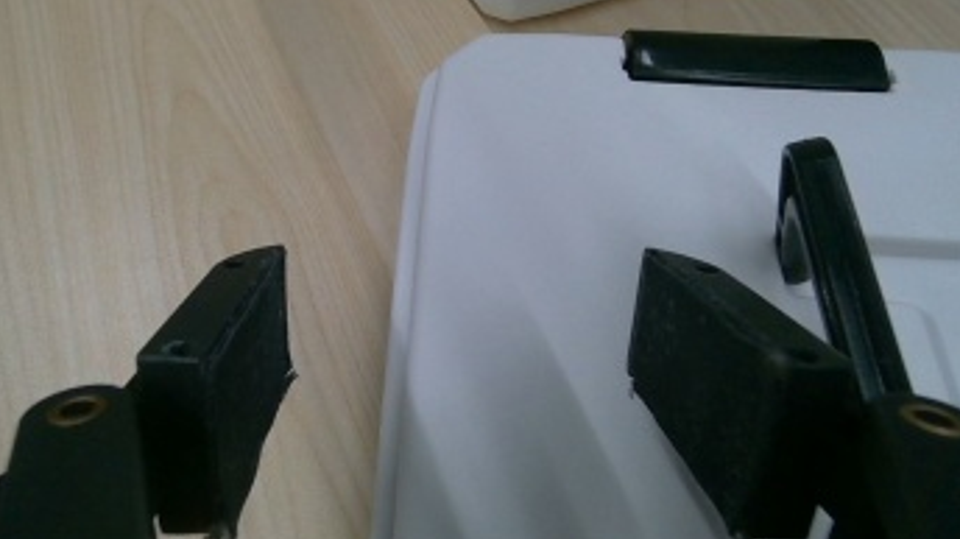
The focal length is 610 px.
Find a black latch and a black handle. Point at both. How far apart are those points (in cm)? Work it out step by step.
Black latch: pixel (754, 60), depth ≈ 16.0 cm
Black handle: pixel (835, 255), depth ≈ 8.5 cm
Gap in the image plane ≈ 6.1 cm
Depth gap = 16.0 - 8.5 = 7.5 cm
Total distance = √(gap in the image plane² + depth gap²) = √(6.1² + 7.5²) = 9.7 cm
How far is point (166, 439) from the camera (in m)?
0.069
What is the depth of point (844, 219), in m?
0.092
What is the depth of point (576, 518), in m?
0.114
